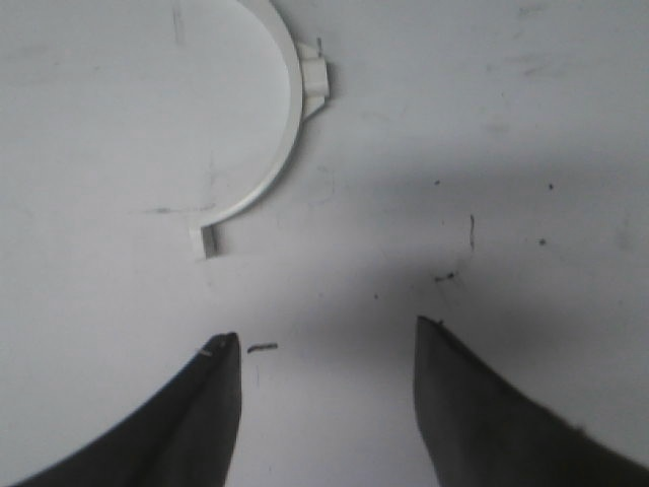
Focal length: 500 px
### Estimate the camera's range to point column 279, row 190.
It's 0.247 m away.

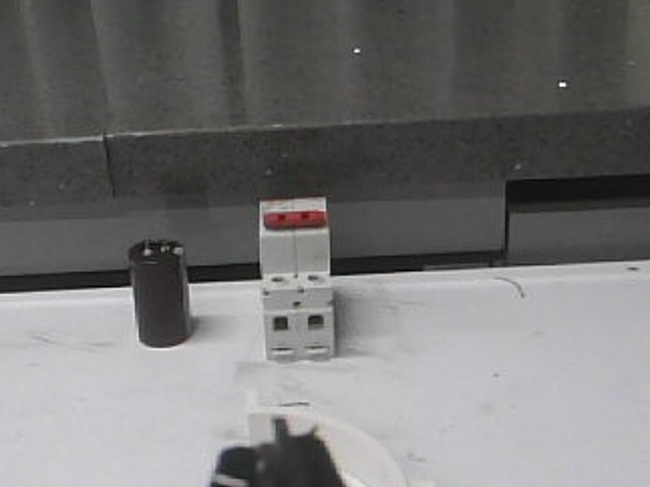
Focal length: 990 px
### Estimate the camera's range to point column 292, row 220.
It's 0.495 m away.

